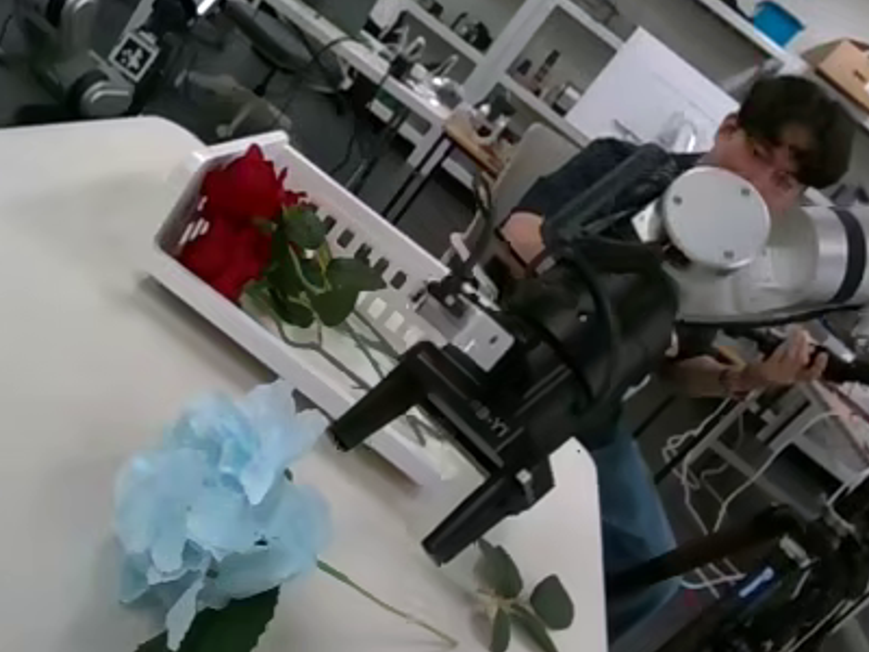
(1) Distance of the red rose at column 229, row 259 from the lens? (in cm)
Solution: Roughly 74.1 centimetres
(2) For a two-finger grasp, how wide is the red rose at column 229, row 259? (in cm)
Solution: Roughly 6.2 centimetres
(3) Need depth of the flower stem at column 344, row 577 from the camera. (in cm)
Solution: Roughly 59.0 centimetres
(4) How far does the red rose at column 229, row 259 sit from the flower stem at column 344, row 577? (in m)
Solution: Roughly 0.289 metres
